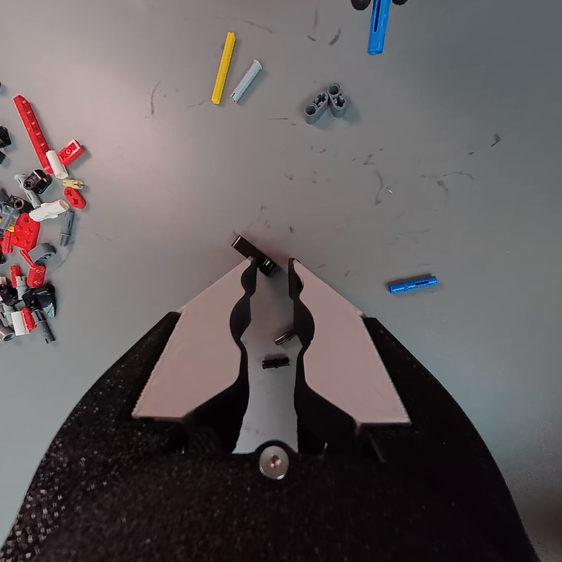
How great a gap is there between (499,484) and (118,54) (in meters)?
0.266

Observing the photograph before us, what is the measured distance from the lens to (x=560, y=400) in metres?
0.141

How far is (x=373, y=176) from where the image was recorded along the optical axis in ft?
0.505

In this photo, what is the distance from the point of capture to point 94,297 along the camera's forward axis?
175 millimetres

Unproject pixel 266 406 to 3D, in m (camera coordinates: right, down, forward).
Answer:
(-0.009, 0.077, 0.161)

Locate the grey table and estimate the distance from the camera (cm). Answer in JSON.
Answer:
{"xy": [471, 213], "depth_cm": 14.8}

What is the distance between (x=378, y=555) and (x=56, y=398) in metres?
0.225

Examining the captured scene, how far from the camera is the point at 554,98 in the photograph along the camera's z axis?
0.143m

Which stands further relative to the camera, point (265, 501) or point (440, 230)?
point (440, 230)

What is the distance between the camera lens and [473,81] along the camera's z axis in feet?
0.484

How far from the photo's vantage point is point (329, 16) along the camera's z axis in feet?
0.515

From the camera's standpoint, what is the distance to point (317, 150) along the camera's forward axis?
158mm

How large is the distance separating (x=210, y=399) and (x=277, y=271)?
4.05 inches

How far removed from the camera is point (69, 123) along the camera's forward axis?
0.583 ft

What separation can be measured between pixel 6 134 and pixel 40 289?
110 millimetres

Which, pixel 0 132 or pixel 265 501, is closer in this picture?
pixel 265 501

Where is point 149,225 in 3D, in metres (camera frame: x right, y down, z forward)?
(-0.085, -0.035, 0.171)
